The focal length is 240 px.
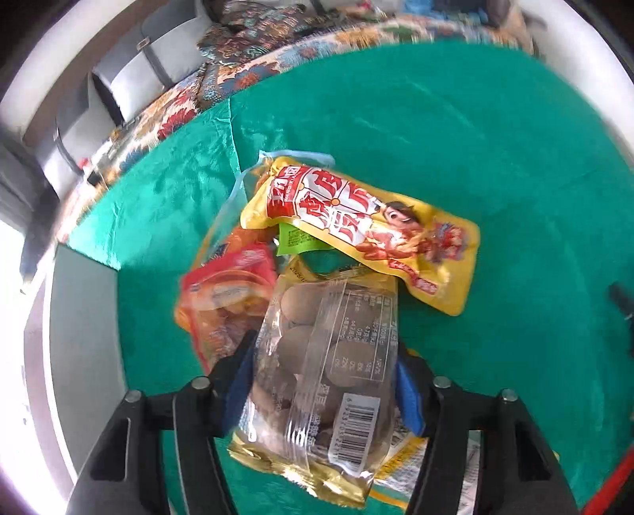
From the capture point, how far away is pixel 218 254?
0.20 m

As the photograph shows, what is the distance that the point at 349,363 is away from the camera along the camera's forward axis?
10.0 cm

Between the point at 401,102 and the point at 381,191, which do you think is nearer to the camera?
the point at 381,191

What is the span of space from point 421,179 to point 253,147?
182mm

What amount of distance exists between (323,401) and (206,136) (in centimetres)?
34.8

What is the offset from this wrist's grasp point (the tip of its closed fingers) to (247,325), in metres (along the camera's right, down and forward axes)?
(-0.050, 0.003, 0.032)

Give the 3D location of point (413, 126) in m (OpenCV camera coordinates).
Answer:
(0.095, -0.149, 0.205)

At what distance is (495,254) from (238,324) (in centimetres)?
20.0

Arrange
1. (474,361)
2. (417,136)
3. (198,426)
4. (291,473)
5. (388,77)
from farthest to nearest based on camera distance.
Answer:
(388,77) > (417,136) > (474,361) > (291,473) > (198,426)

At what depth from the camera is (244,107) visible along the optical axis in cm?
28.1

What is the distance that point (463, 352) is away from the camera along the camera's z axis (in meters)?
0.14

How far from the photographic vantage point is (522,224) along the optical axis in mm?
151

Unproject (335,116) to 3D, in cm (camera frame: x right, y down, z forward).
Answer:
(1.7, -17.2, 23.1)

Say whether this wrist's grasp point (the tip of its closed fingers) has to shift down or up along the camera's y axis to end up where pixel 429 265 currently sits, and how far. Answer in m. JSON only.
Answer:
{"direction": "up", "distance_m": 0.039}

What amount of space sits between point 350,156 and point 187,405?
22.0 cm

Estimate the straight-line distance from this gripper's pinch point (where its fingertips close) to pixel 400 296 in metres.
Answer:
0.07

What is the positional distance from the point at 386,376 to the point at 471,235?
107mm

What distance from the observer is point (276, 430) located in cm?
8.5

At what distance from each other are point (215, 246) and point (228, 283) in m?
0.06

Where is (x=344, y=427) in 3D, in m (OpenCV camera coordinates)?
(0.010, 0.062, 0.082)

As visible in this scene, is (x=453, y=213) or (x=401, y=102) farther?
(x=401, y=102)

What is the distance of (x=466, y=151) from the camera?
18.3cm

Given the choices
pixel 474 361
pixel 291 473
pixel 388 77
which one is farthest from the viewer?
pixel 388 77

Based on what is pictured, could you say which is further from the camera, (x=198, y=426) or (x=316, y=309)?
(x=316, y=309)

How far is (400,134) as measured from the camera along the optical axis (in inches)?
8.04

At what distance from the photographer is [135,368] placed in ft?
0.64

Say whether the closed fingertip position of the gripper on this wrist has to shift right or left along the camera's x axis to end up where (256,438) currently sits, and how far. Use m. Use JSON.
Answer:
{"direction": "left", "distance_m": 0.028}
